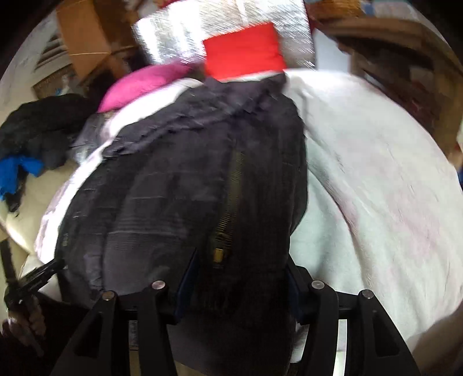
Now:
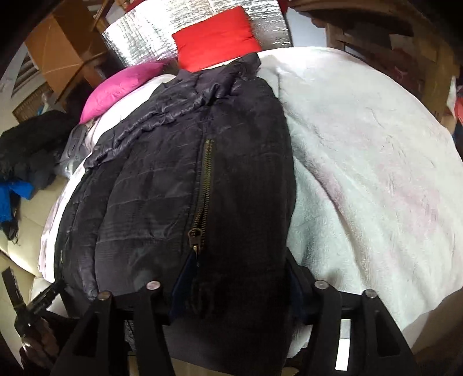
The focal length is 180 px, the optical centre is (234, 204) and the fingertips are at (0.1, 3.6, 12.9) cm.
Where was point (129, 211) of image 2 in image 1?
[152, 207]
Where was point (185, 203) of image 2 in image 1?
[211, 208]
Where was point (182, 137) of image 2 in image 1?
[211, 144]
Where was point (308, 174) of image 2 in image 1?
[328, 197]
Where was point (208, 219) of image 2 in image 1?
[234, 226]
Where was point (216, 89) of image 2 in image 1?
[248, 103]
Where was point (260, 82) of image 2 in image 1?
[287, 101]
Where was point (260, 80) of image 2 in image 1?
[287, 100]
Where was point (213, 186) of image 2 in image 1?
[240, 196]
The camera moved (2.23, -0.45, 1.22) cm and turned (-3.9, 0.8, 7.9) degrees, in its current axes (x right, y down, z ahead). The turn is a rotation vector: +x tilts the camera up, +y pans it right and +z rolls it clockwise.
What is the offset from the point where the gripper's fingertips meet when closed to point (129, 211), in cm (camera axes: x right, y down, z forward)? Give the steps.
Match in image 1: (152, 207)
Lens distortion: too large to triangulate
Depth by eye ≈ 18.2 cm
Right of the camera ≈ -12.1 cm
Down from the camera ≈ 0.8 cm
Offset = (right, down, depth) - fingertips = (-12.1, 0.8, 18.2) - (0.1, 3.6, 12.9) = (-12.2, -2.8, 5.3) cm
Between the fingers? no
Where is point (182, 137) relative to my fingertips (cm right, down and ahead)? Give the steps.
Match in image 1: (211, 144)
Lens distortion: too large to triangulate
Depth by eye ≈ 22.7 cm
Right of the camera ≈ -7.1 cm
Down from the camera ≈ -9.2 cm
Offset = (right, down, depth) - fingertips = (-7.1, -9.2, 22.7) - (0.1, 3.6, 12.9) = (-7.2, -12.8, 9.8) cm
Between the fingers? no
